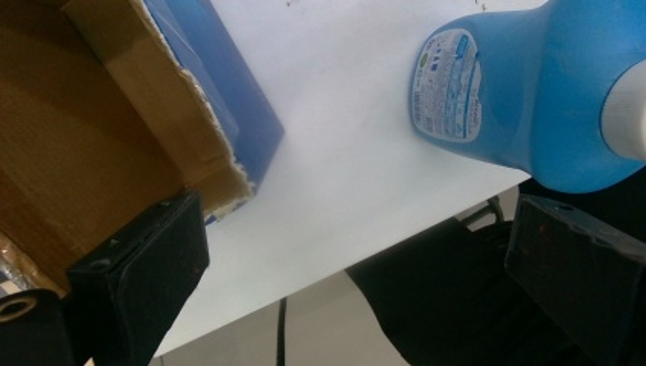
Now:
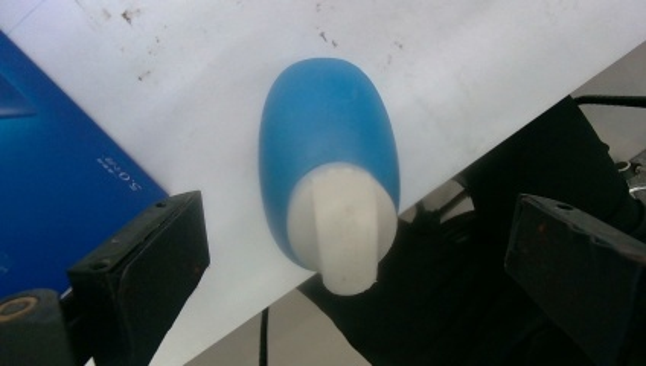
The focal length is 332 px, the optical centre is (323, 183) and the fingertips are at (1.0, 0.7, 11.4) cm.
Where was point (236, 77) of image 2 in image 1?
[382, 21]
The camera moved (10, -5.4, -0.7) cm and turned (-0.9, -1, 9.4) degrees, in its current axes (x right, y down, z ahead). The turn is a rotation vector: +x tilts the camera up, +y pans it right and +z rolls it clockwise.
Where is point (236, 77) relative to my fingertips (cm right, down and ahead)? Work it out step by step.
Match in image 1: (382, 21)
Lens distortion: small
Without the rotation = (382, 21) rotated by (0.9, 1, -9.4) degrees = (360, 6)
Parallax in x = 360 - 236 = 124 px
Pixels from centre = 360 - 323 = 37 px
Depth = (focal length · move right - pixels from centre · move ahead) / parallax = (332 · 10 - 37 · (-0.7)) / 124 = (3320 - (-25.9)) / 124 = 3345.9 / 124 = 27.0 cm
Right of the camera = (x - centre x) · depth / focal length = (236 - 323) · 27.0 / 332 = -7.1 cm
Down from the camera = (y - centre y) · depth / focal length = (77 - 183) · 27.0 / 332 = -8.6 cm
From the fingertips = (right, down, depth) - fingertips = (-7.1, -8.6, 27.0) - (1.0, 0.7, 11.4) = (-8.1, -9.3, 15.6) cm
Is that point where the fingertips would close? no
